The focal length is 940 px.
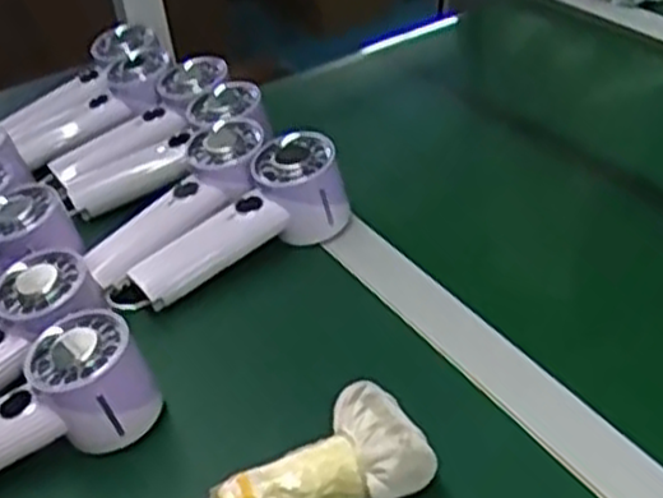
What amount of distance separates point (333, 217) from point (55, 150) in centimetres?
31.7

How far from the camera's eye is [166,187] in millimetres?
757

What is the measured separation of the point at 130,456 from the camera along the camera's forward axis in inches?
22.15

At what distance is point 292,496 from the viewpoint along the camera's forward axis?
1.592ft

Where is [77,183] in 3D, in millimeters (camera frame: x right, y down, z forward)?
(-218, -56, 804)

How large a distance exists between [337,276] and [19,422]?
0.845 feet

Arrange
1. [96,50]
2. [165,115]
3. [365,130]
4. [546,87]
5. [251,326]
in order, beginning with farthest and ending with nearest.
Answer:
1. [546,87]
2. [365,130]
3. [96,50]
4. [165,115]
5. [251,326]

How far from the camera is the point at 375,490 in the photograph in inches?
19.47

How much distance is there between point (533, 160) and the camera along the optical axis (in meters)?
1.403

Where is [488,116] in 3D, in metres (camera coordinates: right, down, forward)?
(0.226, -0.189, 1.340)

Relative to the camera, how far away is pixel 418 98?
4.118 feet

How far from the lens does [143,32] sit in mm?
958

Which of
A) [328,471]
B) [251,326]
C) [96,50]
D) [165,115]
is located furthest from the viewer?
[96,50]

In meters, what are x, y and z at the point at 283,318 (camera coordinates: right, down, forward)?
(-0.035, 0.051, 0.687)

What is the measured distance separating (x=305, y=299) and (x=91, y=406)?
204 millimetres

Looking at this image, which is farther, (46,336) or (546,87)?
(546,87)

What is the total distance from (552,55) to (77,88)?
2.348 ft

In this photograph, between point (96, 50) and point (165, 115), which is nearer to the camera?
point (165, 115)

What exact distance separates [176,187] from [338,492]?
32.8 cm

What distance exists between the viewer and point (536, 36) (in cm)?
131.7

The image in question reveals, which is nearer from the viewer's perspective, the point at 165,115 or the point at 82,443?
the point at 82,443

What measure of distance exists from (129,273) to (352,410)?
23.1cm

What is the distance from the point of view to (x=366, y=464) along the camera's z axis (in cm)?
49.3
